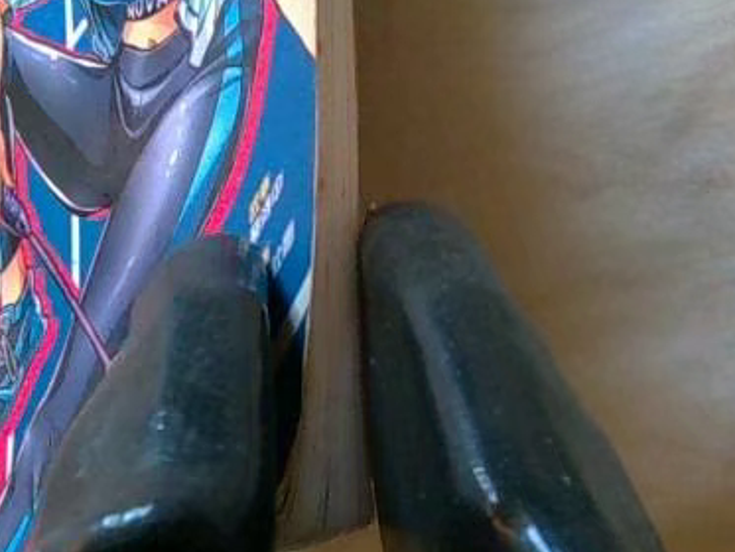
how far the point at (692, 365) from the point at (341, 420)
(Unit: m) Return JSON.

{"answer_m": 0.087}

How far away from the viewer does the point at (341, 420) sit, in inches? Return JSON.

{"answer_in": 3.3}

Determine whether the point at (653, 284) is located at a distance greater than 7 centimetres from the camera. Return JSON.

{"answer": true}

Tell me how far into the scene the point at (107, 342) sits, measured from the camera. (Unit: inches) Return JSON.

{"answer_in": 5.2}

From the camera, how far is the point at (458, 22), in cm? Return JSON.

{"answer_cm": 16.8}

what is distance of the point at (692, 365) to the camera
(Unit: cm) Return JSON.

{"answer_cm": 14.7}

